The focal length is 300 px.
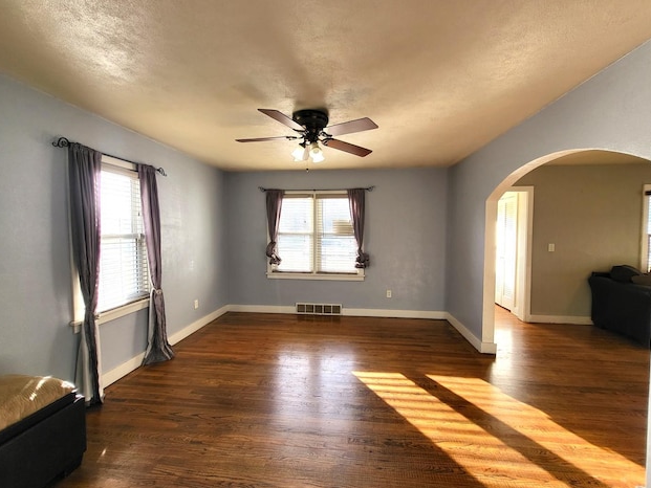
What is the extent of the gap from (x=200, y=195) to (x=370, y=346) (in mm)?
3304

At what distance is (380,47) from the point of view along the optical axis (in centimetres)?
168

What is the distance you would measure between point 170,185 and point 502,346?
15.6 feet

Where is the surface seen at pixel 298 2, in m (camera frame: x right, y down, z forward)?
(-0.12, -1.08, 1.34)

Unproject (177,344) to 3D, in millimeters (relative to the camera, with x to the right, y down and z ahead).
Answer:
(-1947, 1316, 3963)

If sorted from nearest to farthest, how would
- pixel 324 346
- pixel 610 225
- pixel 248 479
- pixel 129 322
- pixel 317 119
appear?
pixel 248 479 < pixel 317 119 < pixel 129 322 < pixel 324 346 < pixel 610 225

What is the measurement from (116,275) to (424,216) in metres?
4.38

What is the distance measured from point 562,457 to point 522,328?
10.0 feet

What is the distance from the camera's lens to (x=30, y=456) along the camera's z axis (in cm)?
159

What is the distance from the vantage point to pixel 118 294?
10.0 feet

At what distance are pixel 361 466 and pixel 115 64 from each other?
2.93 meters

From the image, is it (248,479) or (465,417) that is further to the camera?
(465,417)

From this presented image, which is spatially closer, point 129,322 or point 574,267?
point 129,322

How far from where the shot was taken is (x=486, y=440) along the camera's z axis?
7.12 feet

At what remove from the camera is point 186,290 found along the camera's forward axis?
13.9 ft

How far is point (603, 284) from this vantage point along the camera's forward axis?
4.53m

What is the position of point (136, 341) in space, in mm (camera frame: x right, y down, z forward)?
(-2059, 1068, 3280)

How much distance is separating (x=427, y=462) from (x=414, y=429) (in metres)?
0.32

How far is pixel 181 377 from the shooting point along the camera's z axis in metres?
3.07

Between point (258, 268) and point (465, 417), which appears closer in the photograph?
point (465, 417)

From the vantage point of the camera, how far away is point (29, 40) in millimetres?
1612

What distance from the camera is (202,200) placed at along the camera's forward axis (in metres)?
4.66

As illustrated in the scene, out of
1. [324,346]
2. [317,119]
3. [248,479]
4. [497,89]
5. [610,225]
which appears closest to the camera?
[248,479]
